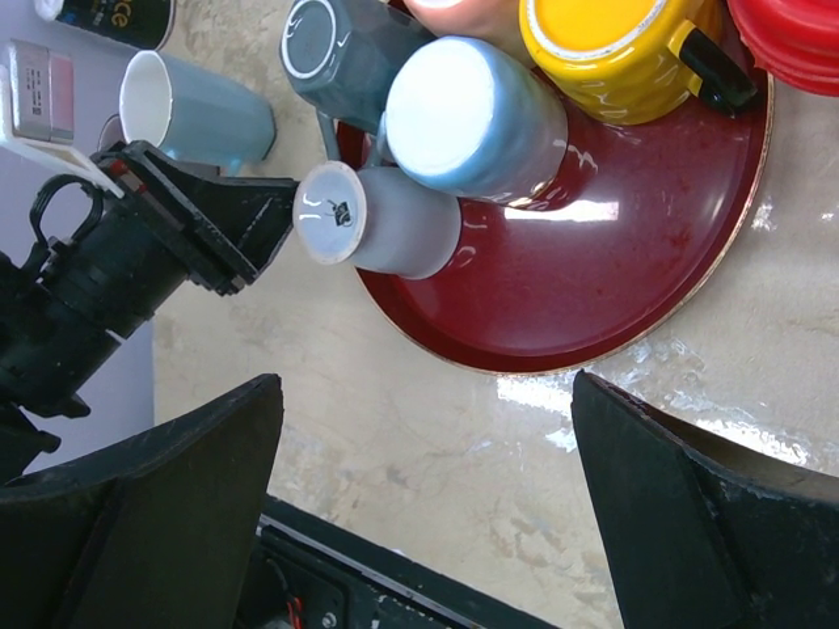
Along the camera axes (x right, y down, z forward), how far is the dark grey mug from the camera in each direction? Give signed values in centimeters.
(-4.8, -15.6, 29.2)
